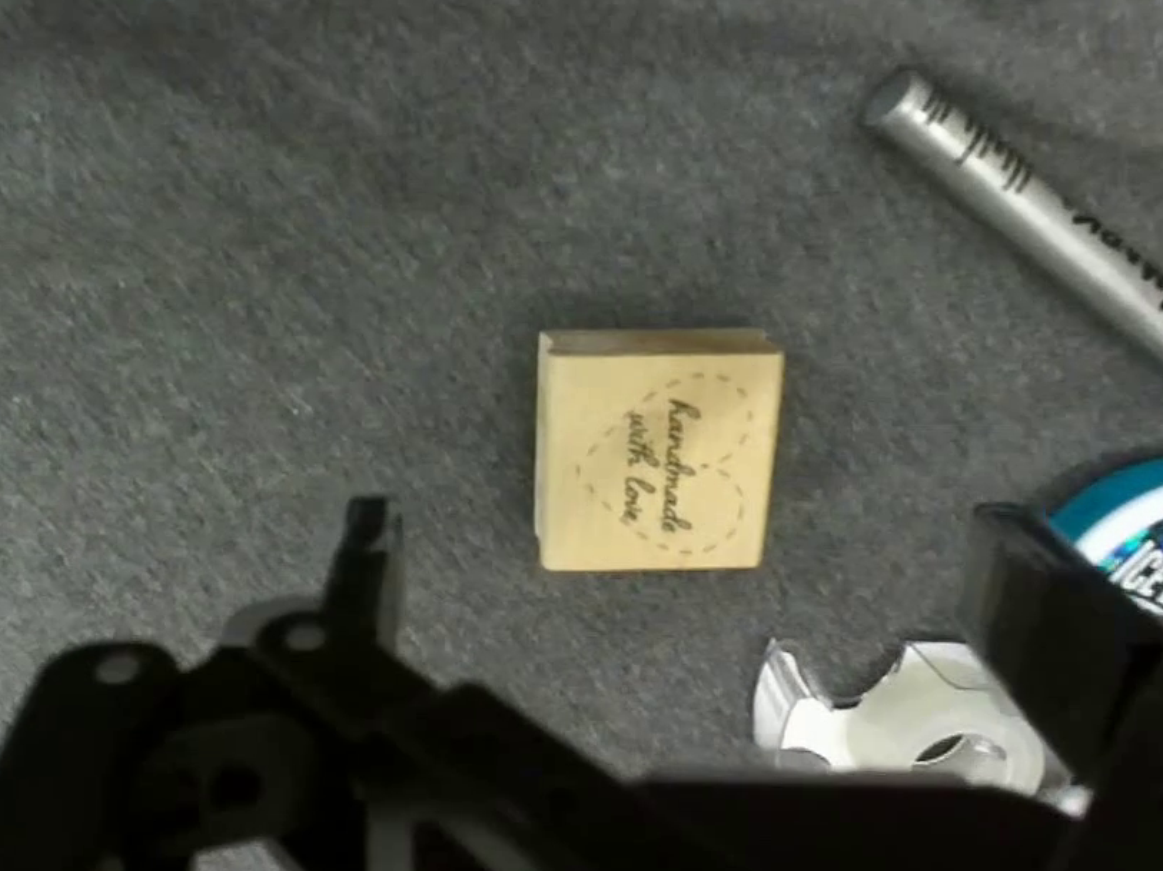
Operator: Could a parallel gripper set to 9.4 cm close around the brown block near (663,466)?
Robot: yes
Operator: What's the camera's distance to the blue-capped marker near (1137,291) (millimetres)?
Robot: 230 mm
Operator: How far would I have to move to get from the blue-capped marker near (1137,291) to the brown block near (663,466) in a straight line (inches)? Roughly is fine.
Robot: 4 in
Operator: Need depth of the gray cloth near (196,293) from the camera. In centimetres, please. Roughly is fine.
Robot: 24 cm
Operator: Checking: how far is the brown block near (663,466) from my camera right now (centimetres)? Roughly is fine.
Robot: 23 cm
